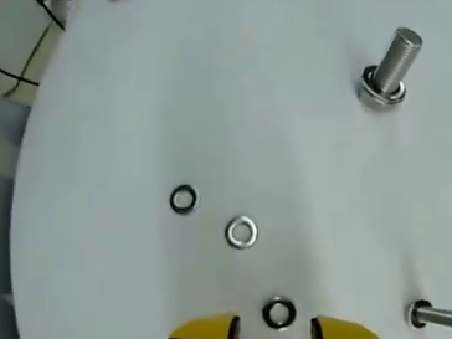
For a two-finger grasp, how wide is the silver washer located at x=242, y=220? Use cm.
About 1.8 cm across.
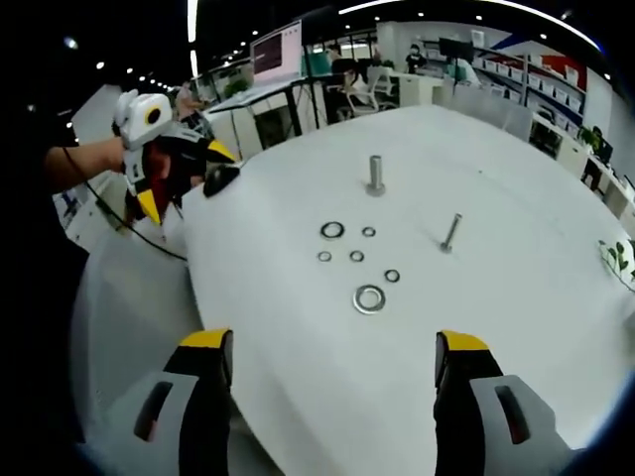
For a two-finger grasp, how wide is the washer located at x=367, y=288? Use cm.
About 3.6 cm across.
